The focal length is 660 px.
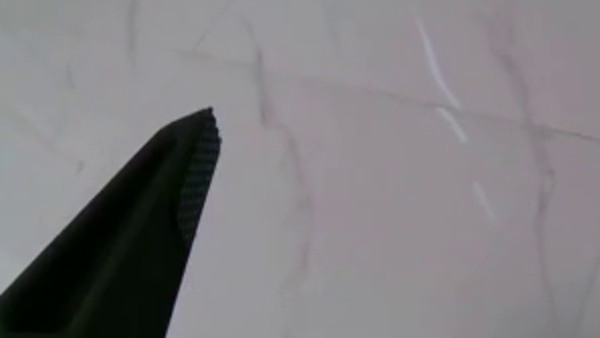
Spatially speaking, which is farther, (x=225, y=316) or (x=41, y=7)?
(x=41, y=7)

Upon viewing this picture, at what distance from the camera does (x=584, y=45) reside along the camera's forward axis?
88.9cm

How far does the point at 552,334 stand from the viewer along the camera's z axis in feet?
2.356

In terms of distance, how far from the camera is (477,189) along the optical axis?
2.788 feet

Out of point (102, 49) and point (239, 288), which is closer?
point (239, 288)

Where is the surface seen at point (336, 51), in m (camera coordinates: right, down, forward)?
(0.063, -0.195, 1.091)

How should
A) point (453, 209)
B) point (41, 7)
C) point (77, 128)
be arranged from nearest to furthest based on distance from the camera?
point (453, 209) → point (77, 128) → point (41, 7)

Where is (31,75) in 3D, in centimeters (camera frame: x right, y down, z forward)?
(-52.1, -18.7, 140.7)

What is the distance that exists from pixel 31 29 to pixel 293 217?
33.74 inches

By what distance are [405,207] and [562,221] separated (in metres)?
0.211

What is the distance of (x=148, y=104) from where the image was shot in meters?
1.219

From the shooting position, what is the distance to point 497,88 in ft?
3.003

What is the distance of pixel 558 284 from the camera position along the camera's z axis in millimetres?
743

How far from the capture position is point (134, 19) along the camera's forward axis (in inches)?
53.92

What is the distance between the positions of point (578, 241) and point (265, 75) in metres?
0.595

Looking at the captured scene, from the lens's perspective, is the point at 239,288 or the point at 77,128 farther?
the point at 77,128

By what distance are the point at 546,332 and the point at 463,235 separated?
0.534 feet

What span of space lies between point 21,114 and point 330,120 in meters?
0.655

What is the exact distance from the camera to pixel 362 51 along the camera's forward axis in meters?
1.066

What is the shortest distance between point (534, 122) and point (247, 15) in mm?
595

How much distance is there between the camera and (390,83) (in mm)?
1005

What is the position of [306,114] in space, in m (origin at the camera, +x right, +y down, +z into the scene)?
(0.014, -0.087, 1.047)

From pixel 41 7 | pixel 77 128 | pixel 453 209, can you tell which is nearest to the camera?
pixel 453 209
